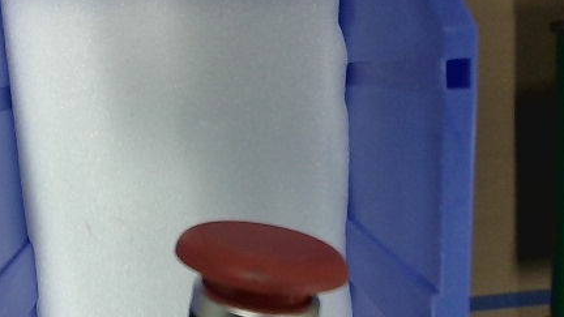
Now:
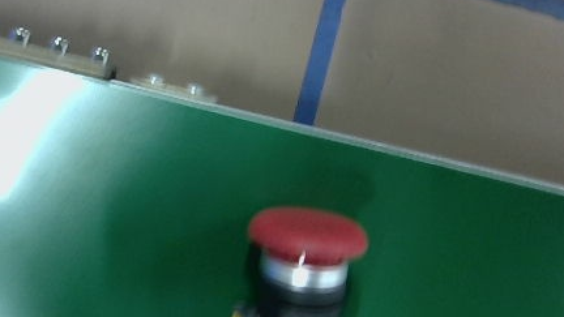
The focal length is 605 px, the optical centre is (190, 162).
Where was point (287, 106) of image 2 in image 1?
out of view
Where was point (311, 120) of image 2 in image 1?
out of view
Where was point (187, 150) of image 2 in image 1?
out of view
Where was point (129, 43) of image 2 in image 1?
out of view
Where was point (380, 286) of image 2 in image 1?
out of view
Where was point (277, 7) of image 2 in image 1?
out of view
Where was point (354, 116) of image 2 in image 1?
out of view
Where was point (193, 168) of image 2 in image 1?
out of view
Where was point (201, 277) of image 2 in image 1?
out of view
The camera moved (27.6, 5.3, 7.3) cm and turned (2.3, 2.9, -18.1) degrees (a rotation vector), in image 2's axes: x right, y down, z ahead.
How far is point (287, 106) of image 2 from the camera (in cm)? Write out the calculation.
Match in image 1: out of view, so can't triangulate
Depth ≈ 28.7 cm
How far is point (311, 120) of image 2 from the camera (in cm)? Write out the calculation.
Match in image 1: out of view, so can't triangulate
Depth ≈ 28.7 cm
